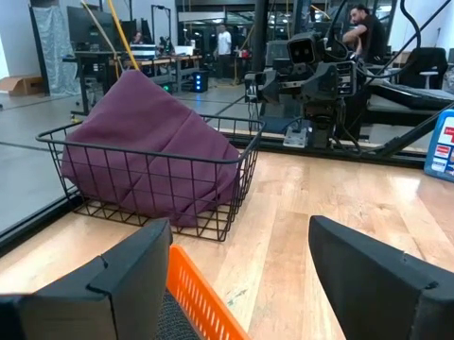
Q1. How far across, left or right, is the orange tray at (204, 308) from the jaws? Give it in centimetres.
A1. 1.7 left

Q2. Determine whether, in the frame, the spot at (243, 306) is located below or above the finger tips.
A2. below

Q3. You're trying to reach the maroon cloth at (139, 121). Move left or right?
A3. left

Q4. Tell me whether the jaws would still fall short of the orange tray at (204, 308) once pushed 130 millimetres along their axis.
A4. no

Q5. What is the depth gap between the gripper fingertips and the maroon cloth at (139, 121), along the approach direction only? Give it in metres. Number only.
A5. 0.345

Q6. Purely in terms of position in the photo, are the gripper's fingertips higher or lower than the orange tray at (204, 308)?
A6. higher

